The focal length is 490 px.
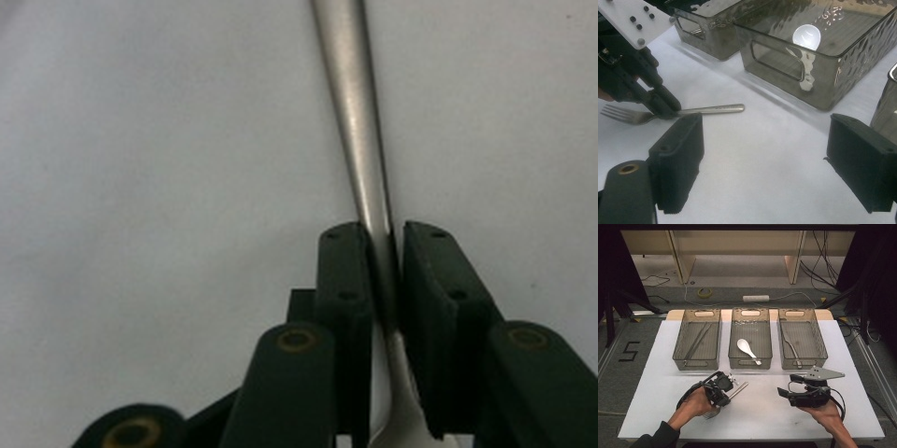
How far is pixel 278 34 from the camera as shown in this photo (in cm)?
11.2

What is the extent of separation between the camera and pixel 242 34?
0.11 metres

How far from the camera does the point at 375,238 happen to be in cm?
9.5

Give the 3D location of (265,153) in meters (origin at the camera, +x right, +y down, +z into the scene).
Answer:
(-0.007, -0.016, 0.112)

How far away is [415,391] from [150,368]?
0.06m

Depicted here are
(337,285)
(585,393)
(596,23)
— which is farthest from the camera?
(596,23)

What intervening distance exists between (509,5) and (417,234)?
0.198 ft

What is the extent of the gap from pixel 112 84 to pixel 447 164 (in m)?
0.08

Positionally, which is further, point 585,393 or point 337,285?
point 337,285

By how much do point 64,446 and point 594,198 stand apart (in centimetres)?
13.5

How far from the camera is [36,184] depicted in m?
0.12

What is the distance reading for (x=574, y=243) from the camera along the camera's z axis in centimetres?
10.5

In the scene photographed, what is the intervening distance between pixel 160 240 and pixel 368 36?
6.7 cm

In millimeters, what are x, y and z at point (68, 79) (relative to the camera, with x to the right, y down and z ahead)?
(-53, -33, 116)

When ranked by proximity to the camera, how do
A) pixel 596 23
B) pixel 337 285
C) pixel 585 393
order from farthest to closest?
1. pixel 596 23
2. pixel 337 285
3. pixel 585 393

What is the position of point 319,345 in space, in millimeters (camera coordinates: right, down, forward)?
(3, 17, 66)

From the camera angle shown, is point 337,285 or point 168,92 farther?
point 168,92

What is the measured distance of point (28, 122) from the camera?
117mm

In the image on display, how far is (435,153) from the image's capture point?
108mm

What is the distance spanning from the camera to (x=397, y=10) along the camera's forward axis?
10.9 cm

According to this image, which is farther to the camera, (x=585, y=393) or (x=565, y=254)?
(x=565, y=254)

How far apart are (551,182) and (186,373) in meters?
0.09

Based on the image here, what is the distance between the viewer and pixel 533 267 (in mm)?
106
